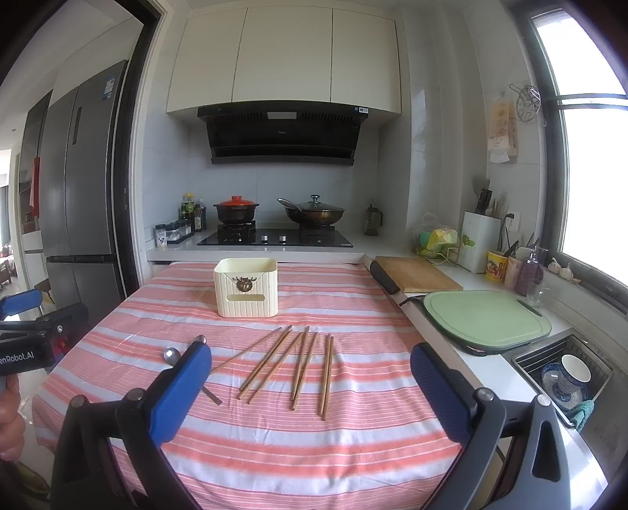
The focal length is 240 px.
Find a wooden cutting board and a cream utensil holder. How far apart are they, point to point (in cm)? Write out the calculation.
Wooden cutting board: at (415, 275), depth ≈ 73.9 cm
Cream utensil holder: at (245, 284), depth ≈ 57.2 cm
Gap across the image ≈ 50.2 cm
Depth gap = 73.9 − 57.2 = 16.7 cm
Straight-line distance = √(gap across the image² + depth gap²) = √(50.2² + 16.7²) = 52.9 cm
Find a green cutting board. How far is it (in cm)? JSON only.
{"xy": [491, 321], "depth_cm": 46.0}
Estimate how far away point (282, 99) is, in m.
0.965
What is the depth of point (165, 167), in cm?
106.4
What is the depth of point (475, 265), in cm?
84.2
